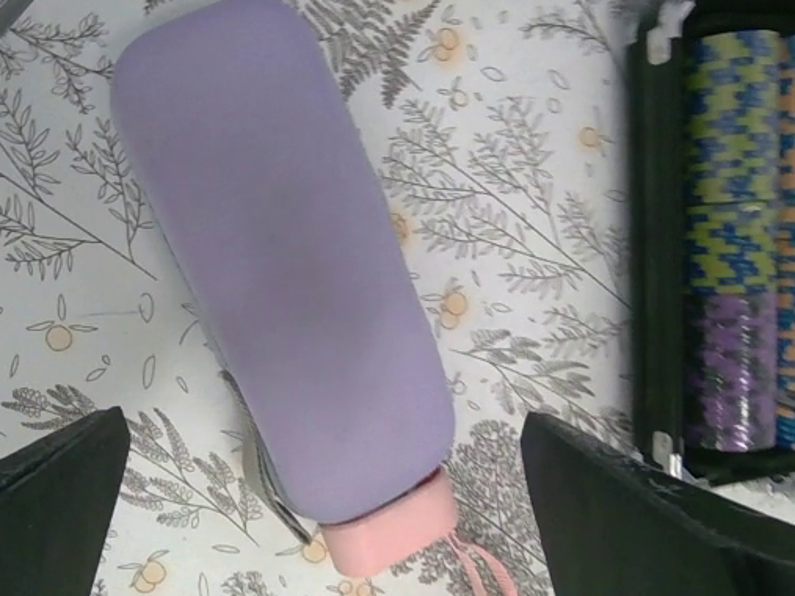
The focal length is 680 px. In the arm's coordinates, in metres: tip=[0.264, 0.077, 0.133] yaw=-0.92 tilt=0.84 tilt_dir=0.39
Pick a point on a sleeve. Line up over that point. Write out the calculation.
Sleeve: pixel (292, 256)
Where the gripper would land: (260, 383)
Error right in the picture ~ 0.009 m
Error up in the picture ~ 0.041 m
Picture right, in the arm's axes = (cos(yaw), sin(yaw)) = (cos(-0.92), sin(-0.92)) = (0.606, -0.796)
Picture up, in the arm's axes = (-sin(yaw), cos(yaw)) = (0.796, 0.606)
Move = error right * picture right + error up * picture up = 0.009 * (0.606, -0.796) + 0.041 * (0.796, 0.606) = (0.038, 0.018) m
Goal = tip + move = (0.264, 0.077) + (0.038, 0.018) = (0.302, 0.095) m
Distance to move = sqrt(0.038**2 + 0.018**2) = 0.042 m
Lined up before moving (within 0.02 m)? 0.042 >= 0.02, so no
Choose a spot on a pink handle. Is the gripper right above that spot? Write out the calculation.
Pink handle: pixel (388, 530)
Where the gripper would land: (260, 383)
Error right in the picture ~ 0.049 m
Error up in the picture ~ -0.058 m
Picture right, in the arm's axes = (cos(yaw), sin(yaw)) = (cos(-0.92), sin(-0.92)) = (0.606, -0.796)
Picture up, in the arm's axes = (-sin(yaw), cos(yaw)) = (0.796, 0.606)
Move = error right * picture right + error up * picture up = 0.049 * (0.606, -0.796) + (-0.058) * (0.796, 0.606) = (-0.016, -0.074) m
Goal = tip + move = (0.264, 0.077) + (-0.016, -0.074) = (0.248, 0.003) m
Distance to move = sqrt((-0.016)**2 + (-0.074)**2) = 0.076 m
Lined up (within 0.02 m)? 0.076 >= 0.02, so no
